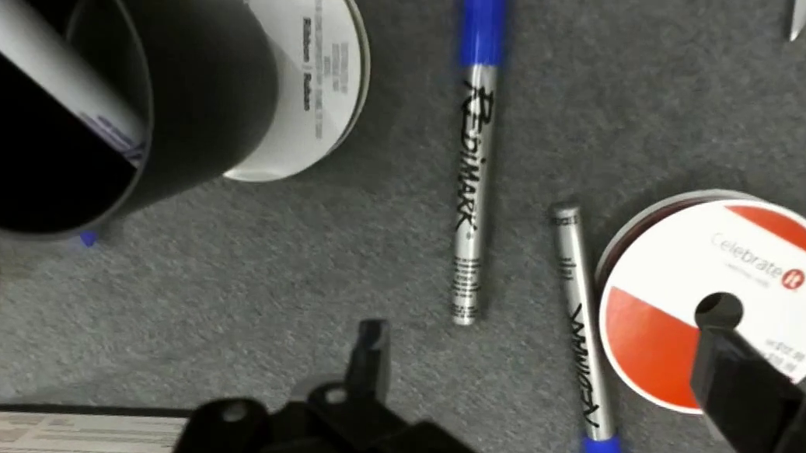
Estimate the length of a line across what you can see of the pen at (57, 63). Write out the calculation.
Physical size ≈ 1.4 cm
Opposite edges: (39, 85), (72, 47)
Size in pixels = sqrt((72 - 39)^2 + (85 - 47)^2) = 50 px
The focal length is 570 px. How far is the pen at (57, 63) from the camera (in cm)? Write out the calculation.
Depth = focal length * physical size / size in pixels = 570 * 1.4 / 50 = 16.0 cm
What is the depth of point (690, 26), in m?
0.240
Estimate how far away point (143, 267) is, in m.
0.295
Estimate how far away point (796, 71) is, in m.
0.243
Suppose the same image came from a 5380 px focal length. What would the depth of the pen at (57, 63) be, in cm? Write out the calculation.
Depth = focal length * physical size / size in pixels = 5380 * 1.4 / 50 = 150.6 cm
